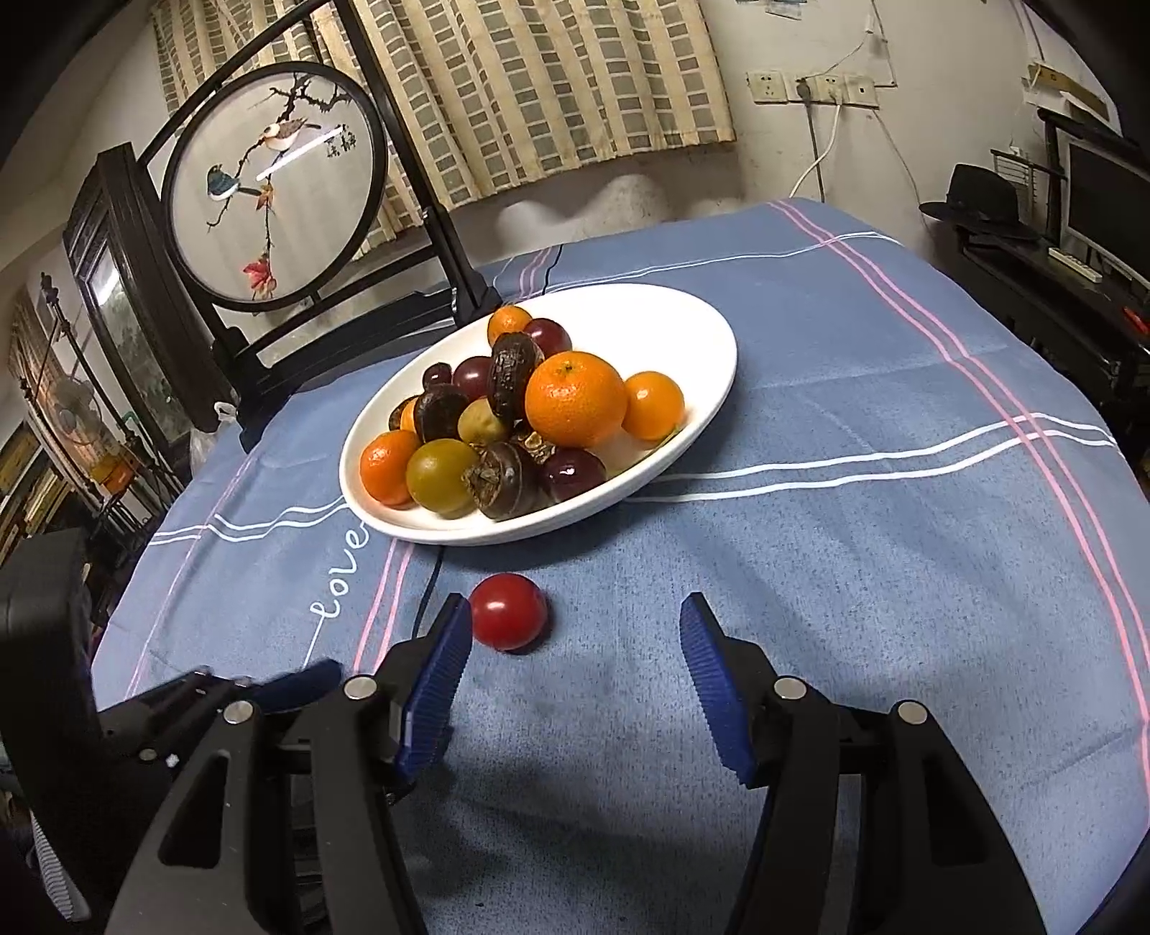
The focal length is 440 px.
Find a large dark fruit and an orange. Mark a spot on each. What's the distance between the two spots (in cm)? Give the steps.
Large dark fruit: pixel (573, 472), depth: about 18.6 cm
Orange: pixel (576, 397), depth: about 17.8 cm
Offset in the image plane: about 3.0 cm
Depth offset = 18.6 - 17.8 = 0.8 cm
Total distance = sqrt(offset in the image plane^2 + depth offset^2) = sqrt(3.0^2 + 0.8^2) = 3.1 cm
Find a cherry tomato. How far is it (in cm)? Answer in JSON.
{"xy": [509, 608], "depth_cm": 15.7}
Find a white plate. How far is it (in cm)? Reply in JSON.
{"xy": [660, 329], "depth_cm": 28.5}
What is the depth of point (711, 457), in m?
0.212
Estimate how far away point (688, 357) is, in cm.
25.4
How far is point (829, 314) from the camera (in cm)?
26.4
